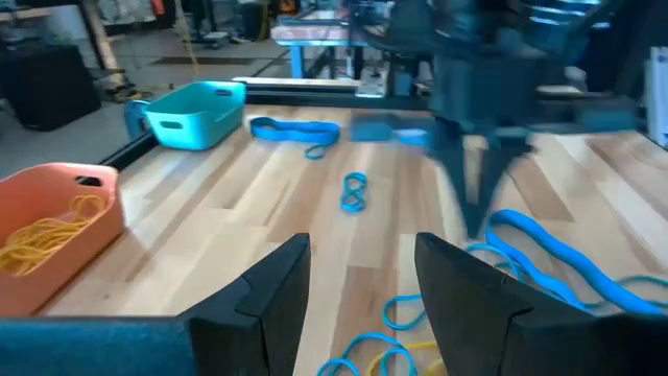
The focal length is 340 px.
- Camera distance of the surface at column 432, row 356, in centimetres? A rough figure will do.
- 22 centimetres.
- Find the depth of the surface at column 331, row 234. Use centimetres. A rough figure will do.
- 33 centimetres.
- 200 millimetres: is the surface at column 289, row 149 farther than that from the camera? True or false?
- True.
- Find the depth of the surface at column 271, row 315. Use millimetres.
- 62 millimetres.
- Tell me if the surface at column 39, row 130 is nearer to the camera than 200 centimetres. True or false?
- False.
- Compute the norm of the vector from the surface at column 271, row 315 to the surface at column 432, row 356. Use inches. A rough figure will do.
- 8 inches.
